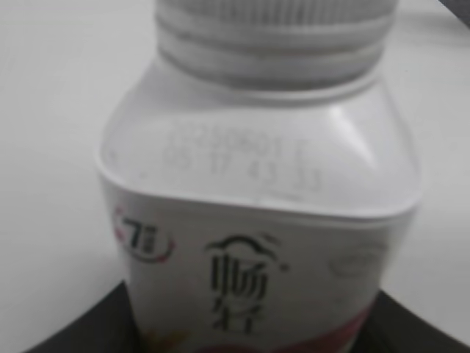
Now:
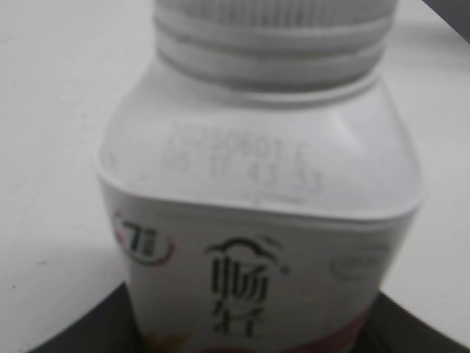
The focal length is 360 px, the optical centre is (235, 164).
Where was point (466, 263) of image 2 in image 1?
[442, 154]
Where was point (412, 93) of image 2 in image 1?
[414, 59]
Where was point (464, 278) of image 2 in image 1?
[439, 161]
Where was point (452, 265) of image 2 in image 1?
[432, 154]
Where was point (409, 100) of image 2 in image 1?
[412, 63]
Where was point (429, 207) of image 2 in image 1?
[419, 124]
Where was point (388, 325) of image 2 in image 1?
on the gripper
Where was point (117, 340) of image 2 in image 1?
on the gripper
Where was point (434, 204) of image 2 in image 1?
[423, 123]
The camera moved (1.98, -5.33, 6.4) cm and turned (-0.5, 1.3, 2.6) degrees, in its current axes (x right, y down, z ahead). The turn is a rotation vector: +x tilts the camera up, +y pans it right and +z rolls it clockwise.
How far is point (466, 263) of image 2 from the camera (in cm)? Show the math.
Same point in image 1: (442, 154)
Lens distortion: small
With the camera's turn undone = (442, 154) rotated by (0.5, -1.3, -2.6) degrees = (431, 142)
Shift in y = 142 − 263 = -121 px
Pixels from centre = 142 − 164 = -22 px
Depth = (focal length × move down − pixels from centre × move ahead) ÷ shift = (360 × (-5.33) − (-22) × 6.4) ÷ (-121) = (-1918.8 − (-140.8)) ÷ (-121) = -1778 ÷ (-121) = 14.7 cm
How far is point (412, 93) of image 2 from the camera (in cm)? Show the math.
Same point in image 1: (414, 59)
Lens distortion: small
With the camera's turn undone = (414, 59) rotated by (0.5, -1.3, -2.6) degrees = (399, 49)
Shift in y = 49 − 93 = -44 px
Pixels from centre = 49 − 164 = -115 px
Depth = (focal length × move down − pixels from centre × move ahead) ÷ shift = (360 × (-5.33) − (-115) × 6.4) ÷ (-44) = (-1918.8 − (-736)) ÷ (-44) = -1182.8 ÷ (-44) = 26.9 cm
